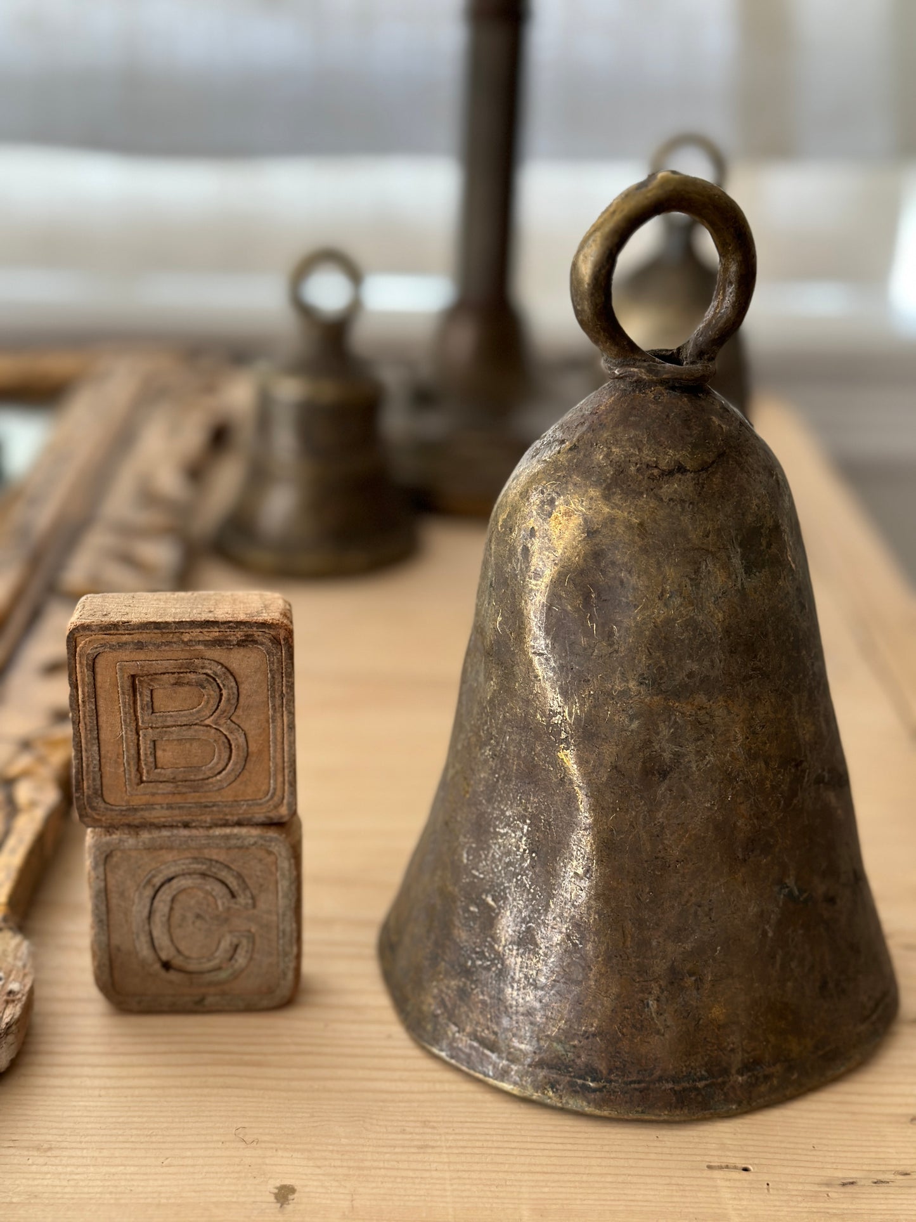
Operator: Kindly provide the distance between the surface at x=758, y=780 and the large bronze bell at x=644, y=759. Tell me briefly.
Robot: Looks like 2.0 cm.
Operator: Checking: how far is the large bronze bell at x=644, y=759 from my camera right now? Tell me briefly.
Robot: Maybe 32.1 cm.
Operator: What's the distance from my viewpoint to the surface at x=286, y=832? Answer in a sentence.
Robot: The camera is 34.7 cm from the surface at x=286, y=832.
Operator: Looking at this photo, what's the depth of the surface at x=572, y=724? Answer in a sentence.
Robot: The surface at x=572, y=724 sits about 32.2 cm away.
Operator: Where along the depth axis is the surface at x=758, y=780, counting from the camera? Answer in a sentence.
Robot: The surface at x=758, y=780 sits about 32.6 cm away.
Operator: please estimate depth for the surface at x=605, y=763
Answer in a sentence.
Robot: It's roughly 32.2 cm from the lens.
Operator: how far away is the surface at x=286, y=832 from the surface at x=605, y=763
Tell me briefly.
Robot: Around 5.9 cm.
